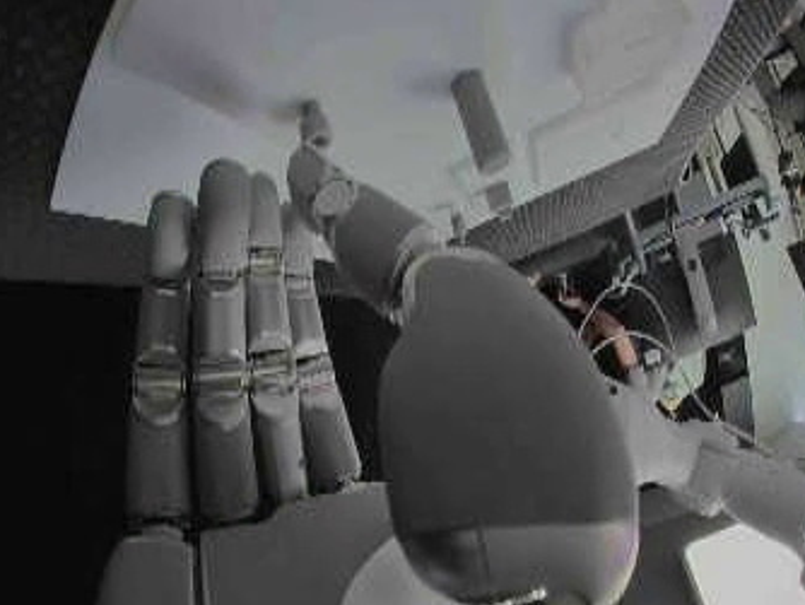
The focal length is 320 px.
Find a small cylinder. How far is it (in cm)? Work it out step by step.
Position in the image: (480, 119)
Endpoints: (464, 72), (497, 173)
Size in pixels = √((497 - 464)² + (173 - 72)²) = 106 px
Actual size ≈ 4.2 cm
Depth = focal length · actual size / size in pixels = 320 · 4.2 / 106 = 12.7 cm
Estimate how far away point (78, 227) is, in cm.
16.1
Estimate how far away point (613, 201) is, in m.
0.476
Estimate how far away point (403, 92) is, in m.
0.138
